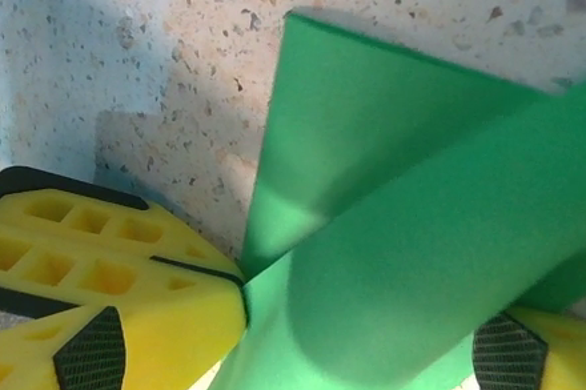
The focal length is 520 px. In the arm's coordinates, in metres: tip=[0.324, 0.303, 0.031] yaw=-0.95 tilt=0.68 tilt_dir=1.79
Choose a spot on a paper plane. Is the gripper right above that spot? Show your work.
Paper plane: at (424, 240)
Spot straight below the gripper: (306, 327)
Gap right in the picture ≈ 0.021 m
Gap up in the picture ≈ 0.021 m
Picture right, in the arm's axes = (cos(yaw), sin(yaw)) = (cos(-0.95), sin(-0.95)) = (0.582, -0.813)
Picture up, in the arm's axes = (-sin(yaw), cos(yaw)) = (0.813, 0.582)
Move = gap right * picture right + gap up * picture up = 0.021 * (0.582, -0.813) + 0.021 * (0.813, 0.582) = (0.029, -0.005) m
Target = tip + move = (0.324, 0.303) + (0.029, -0.005) = (0.353, 0.298) m
Length of the move = sqrt(0.029^2 + (-0.005)^2) = 0.029 m
Lined up (within 0.02 m)? 0.029 >= 0.02, so no
